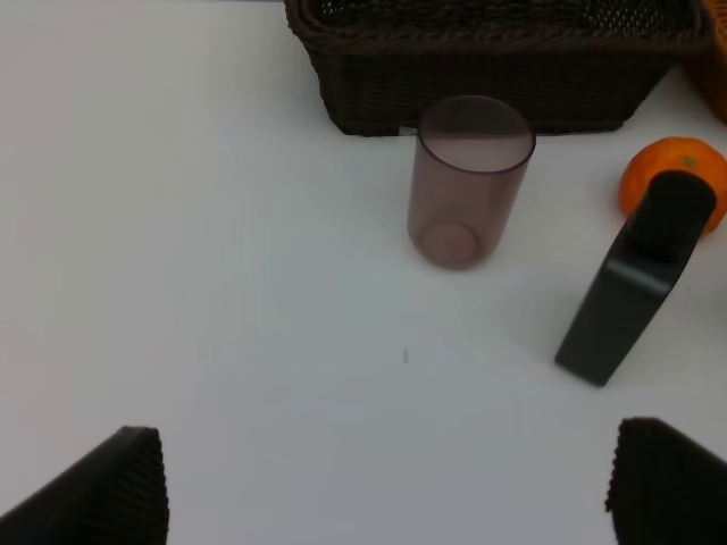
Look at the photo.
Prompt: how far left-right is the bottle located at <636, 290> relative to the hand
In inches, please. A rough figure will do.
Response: 5 in to the right, roughly.

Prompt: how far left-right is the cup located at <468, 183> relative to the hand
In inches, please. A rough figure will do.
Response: 2 in to the right, roughly.

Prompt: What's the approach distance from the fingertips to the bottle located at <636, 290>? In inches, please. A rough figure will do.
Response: It's 8 in.

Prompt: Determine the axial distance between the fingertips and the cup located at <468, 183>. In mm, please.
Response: Approx. 273 mm.

